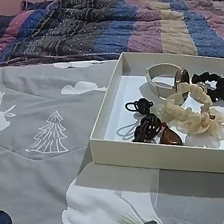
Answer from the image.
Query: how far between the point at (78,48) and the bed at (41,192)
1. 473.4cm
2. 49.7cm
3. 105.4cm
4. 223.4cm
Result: 3
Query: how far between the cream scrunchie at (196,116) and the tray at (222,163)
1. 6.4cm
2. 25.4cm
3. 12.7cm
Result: 1
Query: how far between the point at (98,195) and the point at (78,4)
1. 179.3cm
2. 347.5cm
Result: 1
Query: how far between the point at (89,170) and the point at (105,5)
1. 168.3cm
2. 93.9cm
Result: 1
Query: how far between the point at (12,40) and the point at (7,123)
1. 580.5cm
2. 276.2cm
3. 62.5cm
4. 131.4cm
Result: 4
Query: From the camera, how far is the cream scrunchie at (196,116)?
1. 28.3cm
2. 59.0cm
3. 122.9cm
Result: 1
